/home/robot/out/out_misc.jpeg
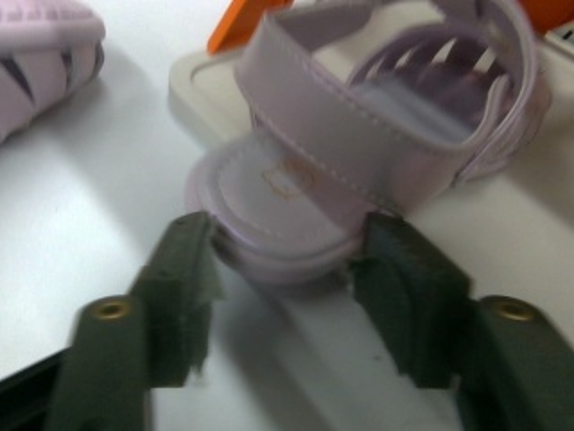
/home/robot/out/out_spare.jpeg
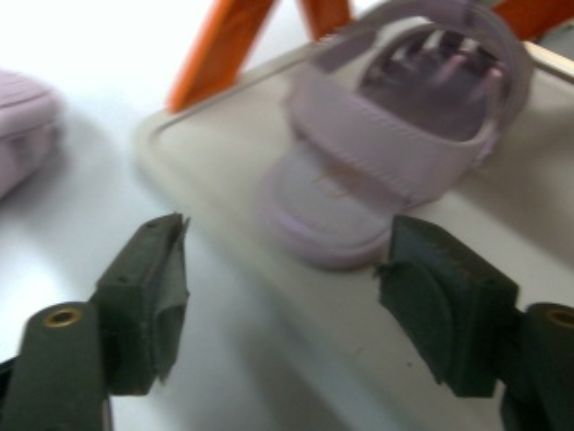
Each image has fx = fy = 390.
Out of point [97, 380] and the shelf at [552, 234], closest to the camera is point [97, 380].
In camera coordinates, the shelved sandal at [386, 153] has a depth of 115 mm.
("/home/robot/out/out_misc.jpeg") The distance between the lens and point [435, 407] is 123 mm.
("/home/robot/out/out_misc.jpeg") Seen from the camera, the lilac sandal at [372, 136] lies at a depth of 91 mm.
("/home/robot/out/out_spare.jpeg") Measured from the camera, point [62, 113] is 182 mm away.
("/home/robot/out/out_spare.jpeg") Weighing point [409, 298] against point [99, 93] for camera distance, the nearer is point [409, 298].
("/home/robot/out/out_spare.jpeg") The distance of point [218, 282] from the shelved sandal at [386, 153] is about 74 mm.
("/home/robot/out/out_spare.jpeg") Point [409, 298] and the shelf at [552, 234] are 124 mm apart.
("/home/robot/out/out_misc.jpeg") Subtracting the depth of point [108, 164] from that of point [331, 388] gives -27 mm.
